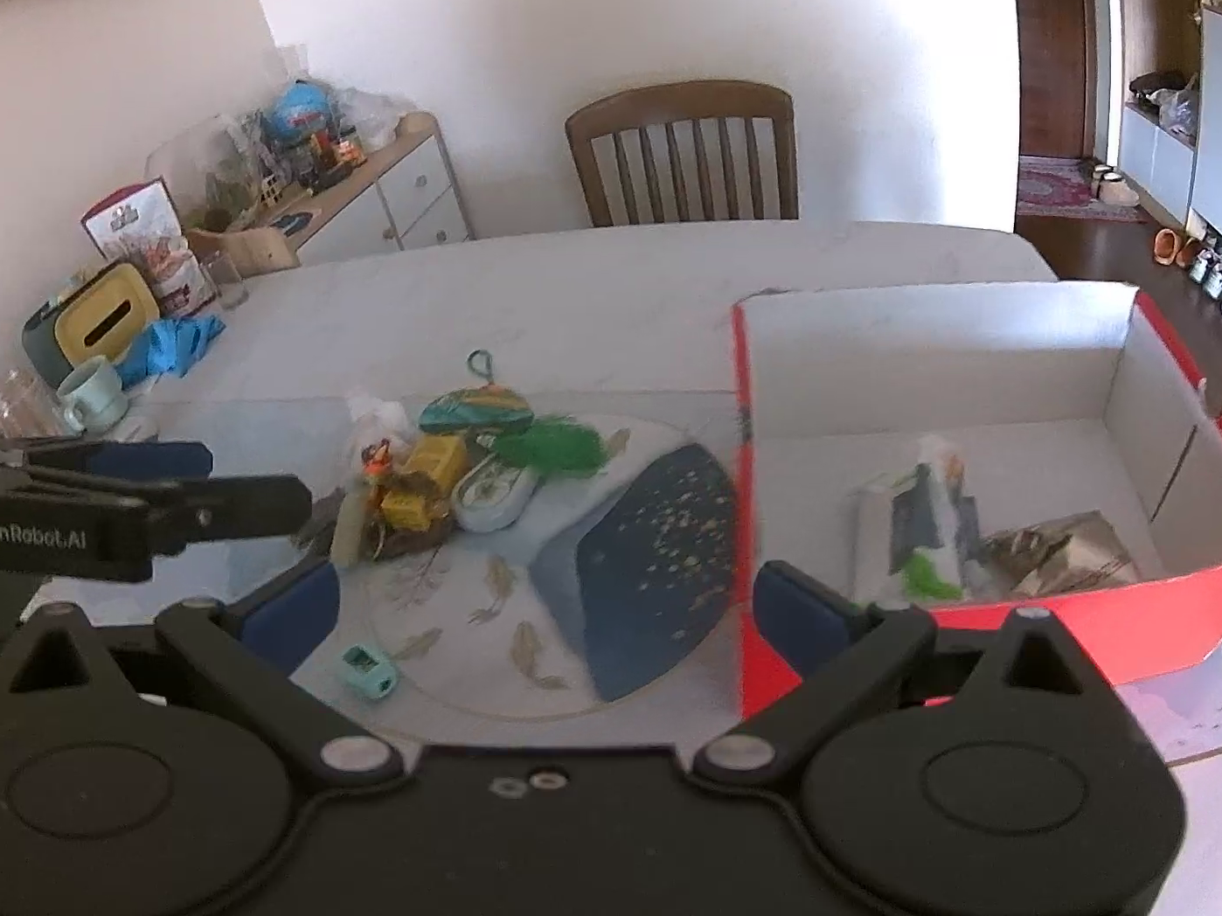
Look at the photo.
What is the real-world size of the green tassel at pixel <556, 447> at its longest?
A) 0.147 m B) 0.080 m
B
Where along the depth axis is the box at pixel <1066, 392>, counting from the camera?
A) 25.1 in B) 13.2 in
B
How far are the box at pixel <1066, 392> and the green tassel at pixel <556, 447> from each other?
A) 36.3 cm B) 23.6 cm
A
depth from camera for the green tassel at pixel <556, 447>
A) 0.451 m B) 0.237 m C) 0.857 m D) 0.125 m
A
